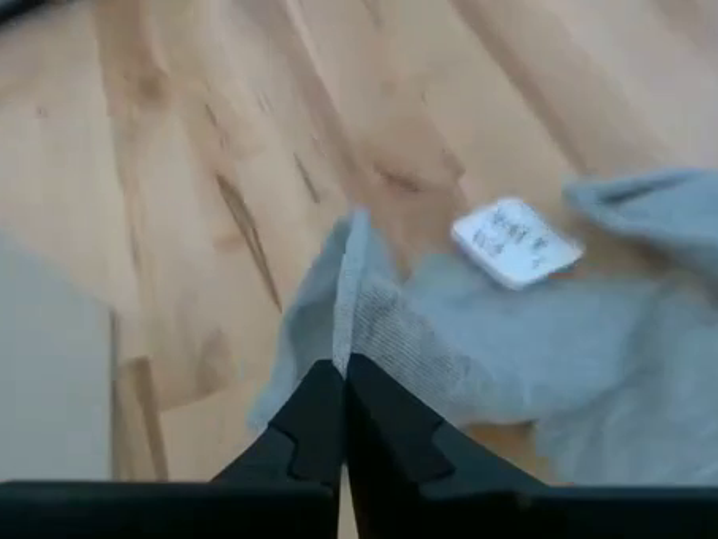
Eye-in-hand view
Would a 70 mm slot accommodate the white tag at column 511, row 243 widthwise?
Yep.

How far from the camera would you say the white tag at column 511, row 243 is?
That's 21.8 cm.

